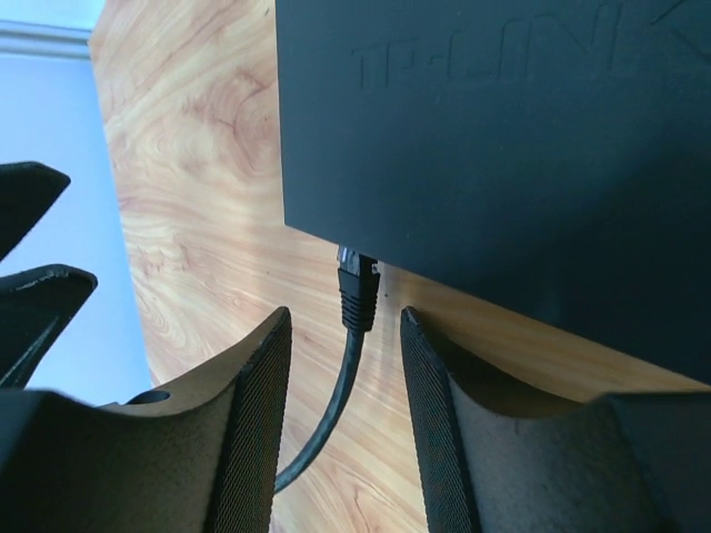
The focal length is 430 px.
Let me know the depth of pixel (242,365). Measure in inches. about 4 inches
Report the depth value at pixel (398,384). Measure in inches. about 6 inches
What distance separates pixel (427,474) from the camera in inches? about 4 inches
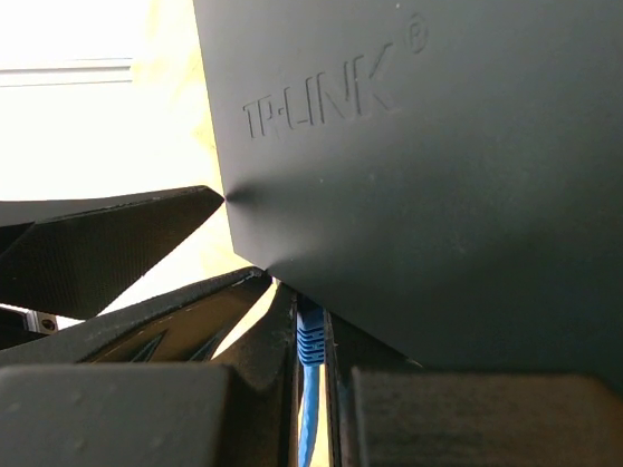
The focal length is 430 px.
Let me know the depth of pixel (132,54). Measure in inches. about 23 inches
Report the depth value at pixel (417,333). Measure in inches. about 3 inches
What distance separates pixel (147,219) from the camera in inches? about 6 inches
